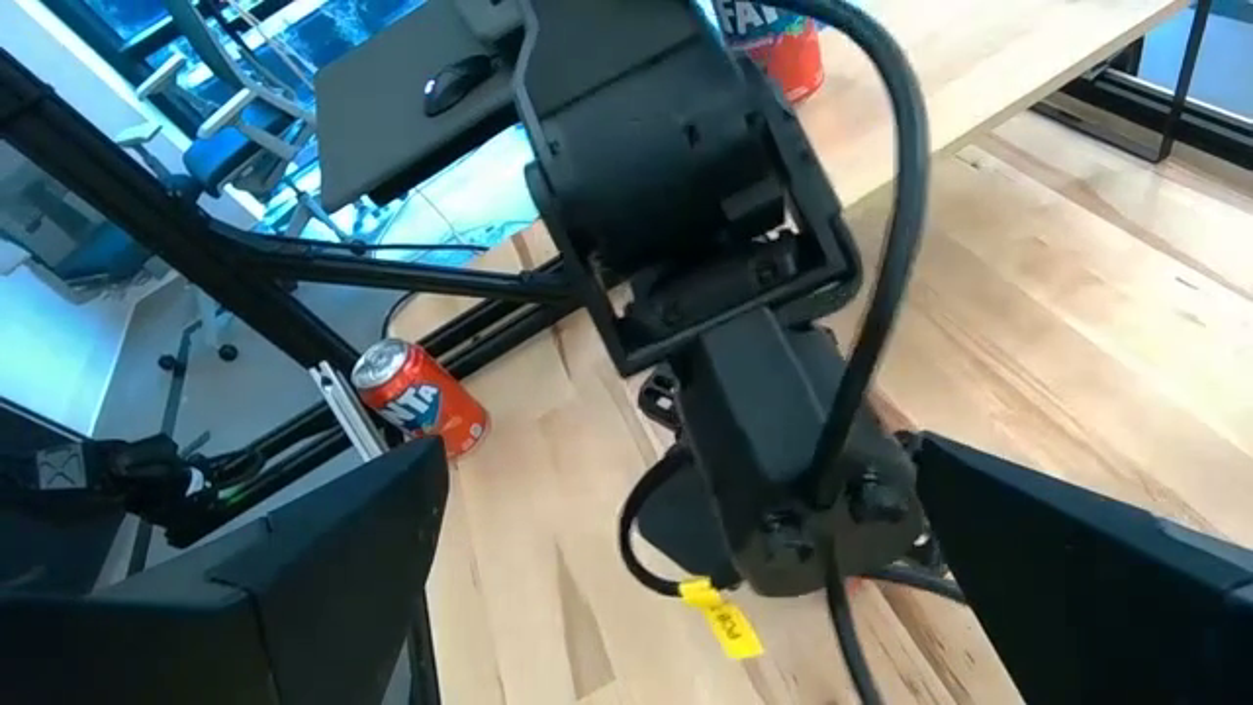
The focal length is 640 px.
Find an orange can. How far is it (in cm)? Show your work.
Position in the image: (412, 390)
Opposite edges: (366, 351), (471, 447)
Apparent size = √((471 - 366)² + (447 - 351)²) = 142 px
True size ≈ 13.0 cm
Distance from the camera = focal length · true size / apparent size = 640 · 13.0 / 142 = 58.6 cm
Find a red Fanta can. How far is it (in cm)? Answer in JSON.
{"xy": [768, 32], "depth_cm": 43.3}
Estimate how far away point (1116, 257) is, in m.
0.47
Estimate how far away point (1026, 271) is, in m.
0.49
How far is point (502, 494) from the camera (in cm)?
56.6
